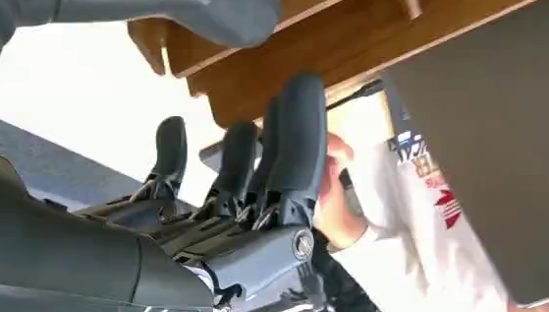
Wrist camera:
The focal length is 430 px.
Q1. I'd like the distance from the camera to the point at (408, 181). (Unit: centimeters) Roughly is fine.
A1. About 90 centimeters.

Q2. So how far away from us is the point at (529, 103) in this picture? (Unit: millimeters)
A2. About 315 millimeters.

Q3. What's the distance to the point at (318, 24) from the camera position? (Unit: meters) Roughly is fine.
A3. About 0.19 meters.

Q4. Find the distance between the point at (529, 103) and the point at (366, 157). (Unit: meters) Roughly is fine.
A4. About 0.60 meters.

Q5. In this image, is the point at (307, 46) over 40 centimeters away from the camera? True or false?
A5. False.

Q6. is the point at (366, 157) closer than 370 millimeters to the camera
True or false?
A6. False.

